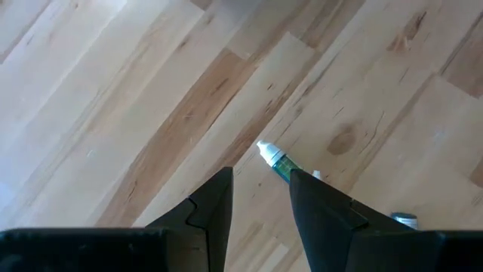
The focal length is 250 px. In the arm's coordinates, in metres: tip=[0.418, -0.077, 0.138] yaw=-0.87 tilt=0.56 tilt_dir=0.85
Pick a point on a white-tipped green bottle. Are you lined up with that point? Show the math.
White-tipped green bottle: pixel (278, 160)
Spot straight below the gripper: (266, 184)
Error right in the image ≈ 0.011 m
Error up in the image ≈ 0.021 m
Image right, in the arm's axes = (cos(yaw), sin(yaw)) = (cos(-0.87), sin(-0.87)) = (0.645, -0.764)
Image up, in the arm's axes = (-sin(yaw), cos(yaw)) = (0.764, 0.645)
Move = error right * image right + error up * image up = 0.011 * (0.645, -0.764) + 0.021 * (0.764, 0.645) = (0.023, 0.005) m
Target = tip + move = (0.418, -0.077) + (0.023, 0.005) = (0.441, -0.072) m
Distance to move = sqrt(0.023^2 + 0.005^2) = 0.024 m
Lined up (within 0.02 m)? 0.024 >= 0.02, so no
